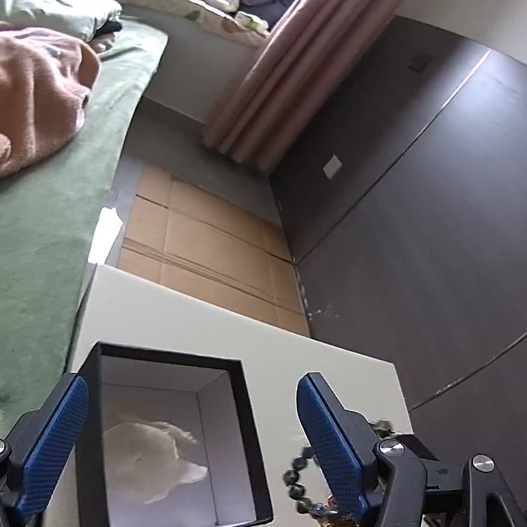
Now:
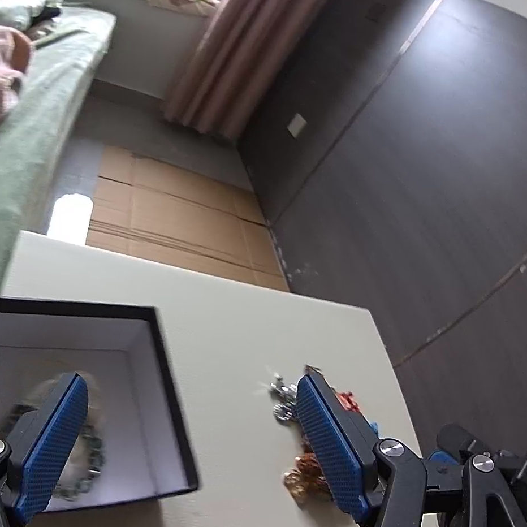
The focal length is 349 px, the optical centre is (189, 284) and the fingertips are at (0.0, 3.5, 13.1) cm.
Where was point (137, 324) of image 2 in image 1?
[217, 372]
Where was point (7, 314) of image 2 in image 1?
[106, 357]
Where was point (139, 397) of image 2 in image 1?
[206, 434]
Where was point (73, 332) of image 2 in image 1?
[158, 375]
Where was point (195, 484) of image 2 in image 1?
[268, 518]
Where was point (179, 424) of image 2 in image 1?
[256, 463]
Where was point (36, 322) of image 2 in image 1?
[130, 365]
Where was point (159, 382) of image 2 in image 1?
[238, 426]
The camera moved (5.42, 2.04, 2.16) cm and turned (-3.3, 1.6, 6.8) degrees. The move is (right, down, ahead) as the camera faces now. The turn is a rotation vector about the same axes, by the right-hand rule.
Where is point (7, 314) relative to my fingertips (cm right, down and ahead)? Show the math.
Same point in image 1: (106, 357)
Lens distortion: too large to triangulate
Estimated depth: about 17.8 cm
Right of the camera: about -10.4 cm
Down from the camera: about 1.7 cm
From the fingertips = (right, down, depth) - fingertips = (-10.4, 1.7, 17.8) - (0.0, 3.5, 13.1) = (-10.4, -1.8, 4.7) cm
Between the fingers? no
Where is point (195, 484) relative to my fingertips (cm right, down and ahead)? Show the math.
Same point in image 1: (268, 518)
Lens distortion: too large to triangulate
Estimated depth: about 15.5 cm
Right of the camera: about 0.3 cm
Down from the camera: about 10.1 cm
From the fingertips = (right, down, depth) - fingertips = (0.3, 10.1, 15.5) - (0.0, 3.5, 13.1) = (0.3, 6.6, 2.4) cm
Between the fingers? no
